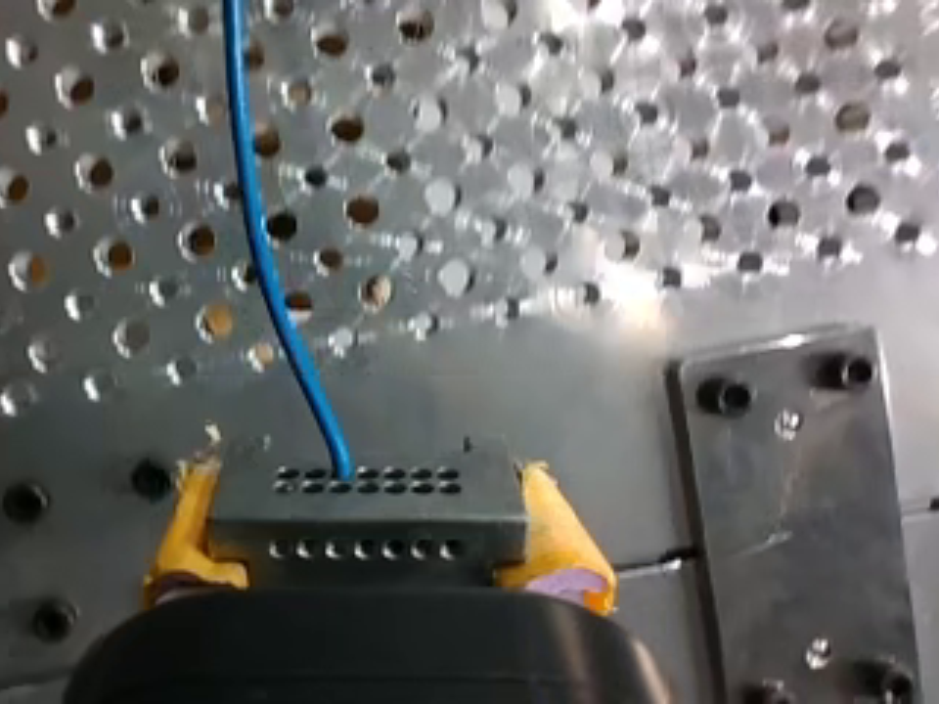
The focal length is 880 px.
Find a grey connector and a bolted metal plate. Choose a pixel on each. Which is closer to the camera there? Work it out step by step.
Grey connector: at (365, 508), depth ~ 11.3 cm
Bolted metal plate: at (796, 497), depth ~ 21.9 cm
Depths: 11.3 < 21.9
Closer: grey connector
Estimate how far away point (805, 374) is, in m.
0.215
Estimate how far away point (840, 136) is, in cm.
21.4
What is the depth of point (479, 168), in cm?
21.1
